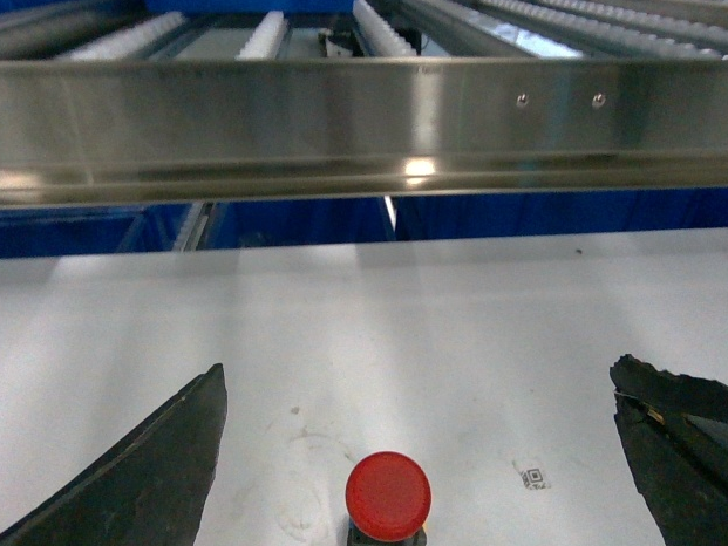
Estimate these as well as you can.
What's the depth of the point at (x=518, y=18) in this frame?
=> 90.6 centimetres
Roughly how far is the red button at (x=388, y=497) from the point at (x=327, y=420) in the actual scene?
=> 11.4 centimetres
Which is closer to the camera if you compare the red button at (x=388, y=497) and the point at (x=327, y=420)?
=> The red button at (x=388, y=497)
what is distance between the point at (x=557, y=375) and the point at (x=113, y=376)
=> 31.6 centimetres
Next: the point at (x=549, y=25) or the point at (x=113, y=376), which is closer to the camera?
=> The point at (x=113, y=376)
